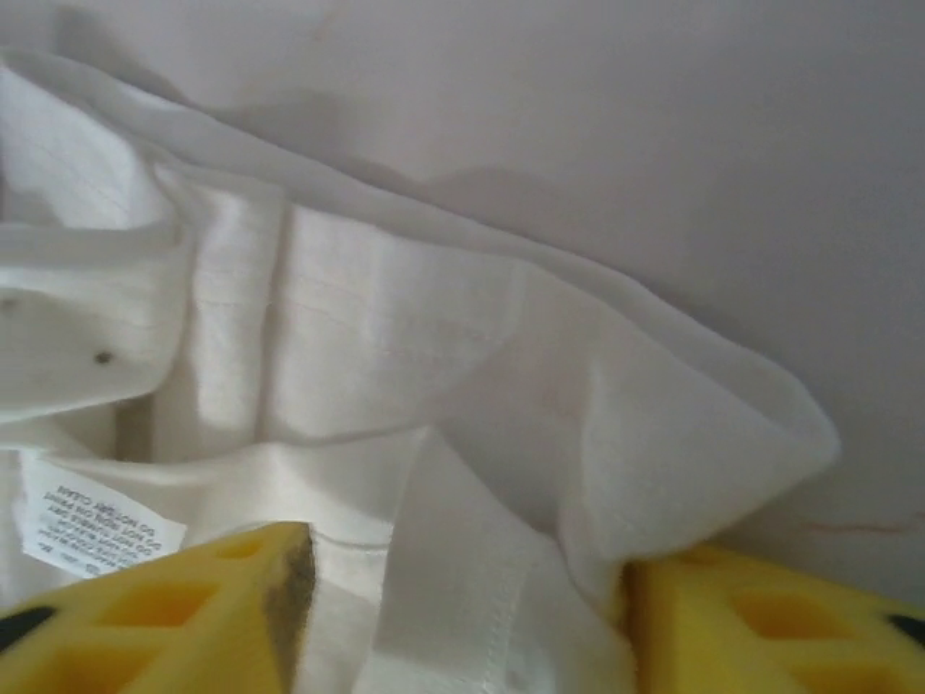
Measure how far the hem @ column 477, row 579 is from the gripper's fingertips. Answer in centimeters. about 1.4 cm
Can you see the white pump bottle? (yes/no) no
Locate a care label with one point. column 87, row 528
